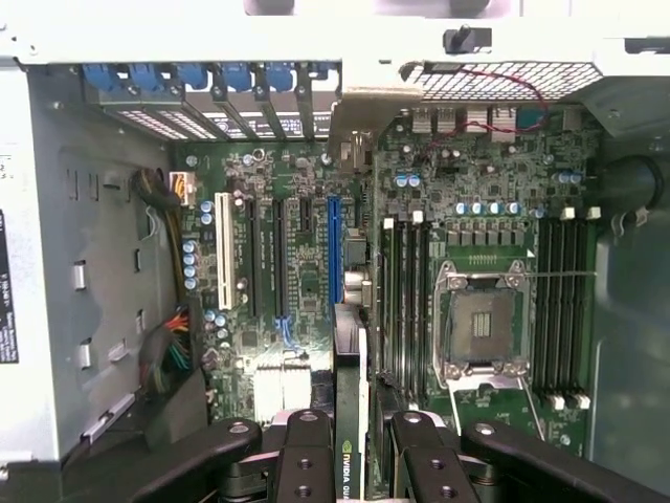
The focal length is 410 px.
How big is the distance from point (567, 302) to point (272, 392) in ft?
0.801

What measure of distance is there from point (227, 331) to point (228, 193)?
10.6 cm

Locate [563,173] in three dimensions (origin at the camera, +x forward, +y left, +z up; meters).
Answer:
(0.311, -0.175, 0.063)

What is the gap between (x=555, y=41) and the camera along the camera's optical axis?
161 mm

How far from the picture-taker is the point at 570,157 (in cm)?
31.7

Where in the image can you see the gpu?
(344, 473)

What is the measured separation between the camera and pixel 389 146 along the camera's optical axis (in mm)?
311

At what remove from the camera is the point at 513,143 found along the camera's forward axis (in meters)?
0.313

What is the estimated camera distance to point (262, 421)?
325 mm

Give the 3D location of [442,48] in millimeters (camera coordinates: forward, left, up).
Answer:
(161, -42, 81)

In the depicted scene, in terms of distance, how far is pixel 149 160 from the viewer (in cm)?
27.4

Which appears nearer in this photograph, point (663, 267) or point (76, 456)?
point (76, 456)

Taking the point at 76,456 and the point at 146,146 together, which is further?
the point at 146,146

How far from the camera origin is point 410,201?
1.031 ft

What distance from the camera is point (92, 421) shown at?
0.663 feet

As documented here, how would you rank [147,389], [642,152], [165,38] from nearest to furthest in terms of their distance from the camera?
1. [165,38]
2. [147,389]
3. [642,152]

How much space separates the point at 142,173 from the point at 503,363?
297 millimetres

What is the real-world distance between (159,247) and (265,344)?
10.7 cm
